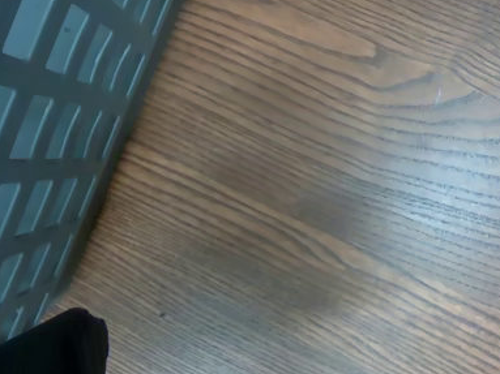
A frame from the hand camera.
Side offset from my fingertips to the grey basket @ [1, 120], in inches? 4.0 in left or so.
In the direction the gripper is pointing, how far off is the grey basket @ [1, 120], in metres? Still 0.068 m.
